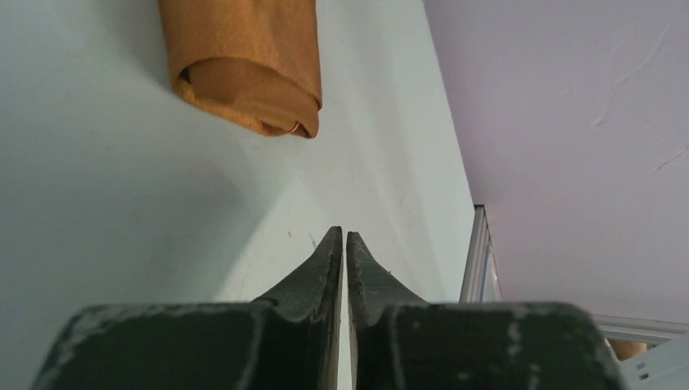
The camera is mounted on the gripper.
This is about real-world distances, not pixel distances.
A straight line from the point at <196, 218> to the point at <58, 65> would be 5.7 cm long.
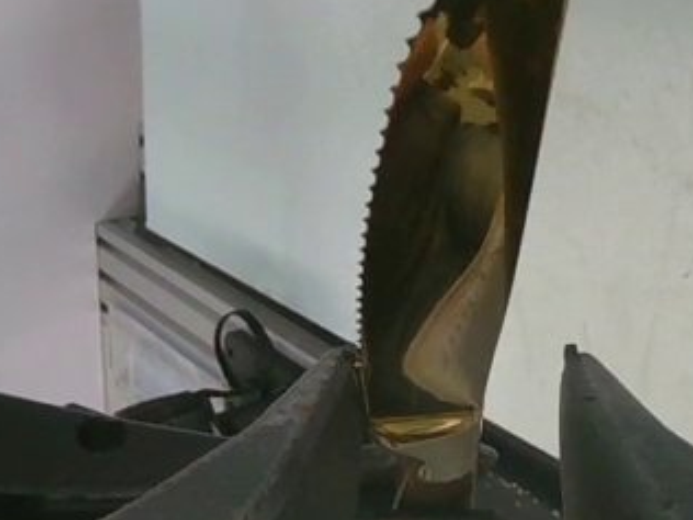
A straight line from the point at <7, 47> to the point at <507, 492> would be 50.2 cm long.
